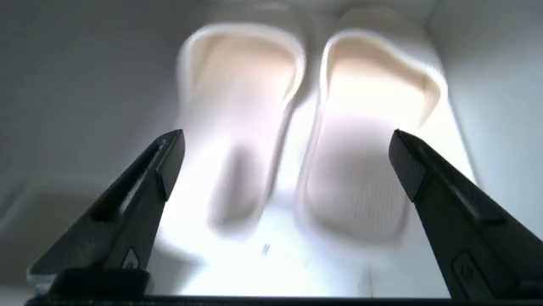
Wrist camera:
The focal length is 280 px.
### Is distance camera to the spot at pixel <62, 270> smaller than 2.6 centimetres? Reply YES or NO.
NO.

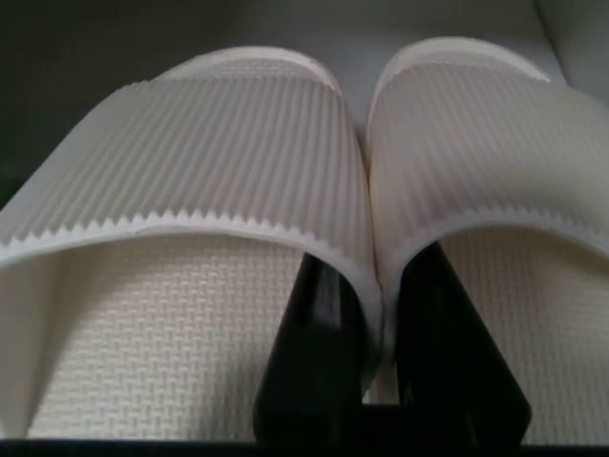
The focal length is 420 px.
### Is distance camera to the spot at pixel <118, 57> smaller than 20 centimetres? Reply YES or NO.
NO.

